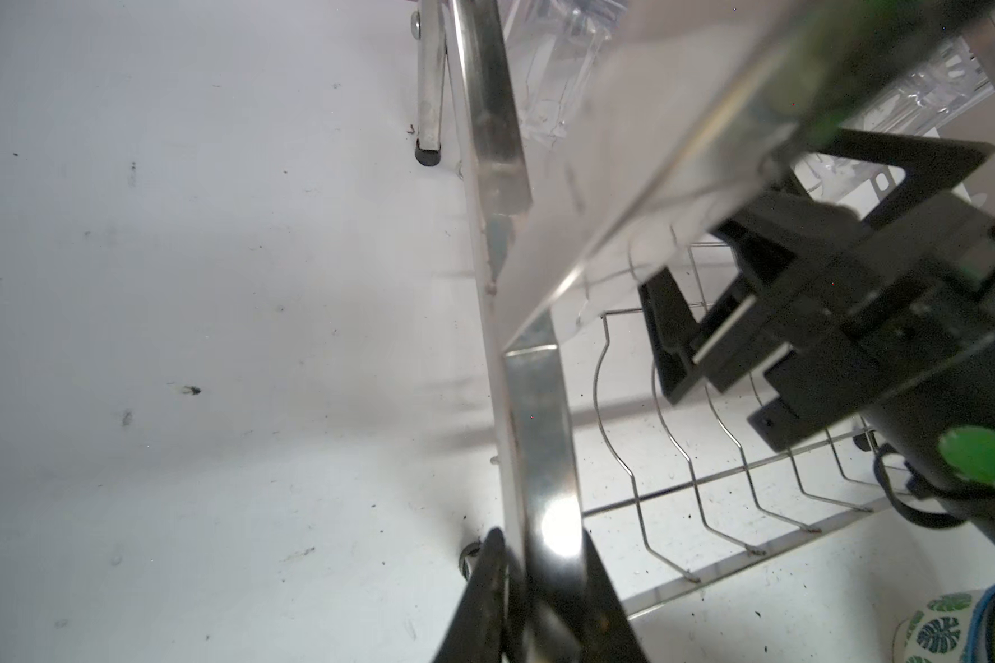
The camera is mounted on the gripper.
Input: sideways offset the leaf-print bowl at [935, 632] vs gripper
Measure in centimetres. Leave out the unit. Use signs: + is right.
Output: 23.9
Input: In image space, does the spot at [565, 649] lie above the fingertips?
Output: no
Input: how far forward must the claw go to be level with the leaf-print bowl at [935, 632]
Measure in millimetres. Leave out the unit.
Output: 61
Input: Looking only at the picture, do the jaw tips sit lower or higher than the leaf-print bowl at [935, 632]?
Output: higher
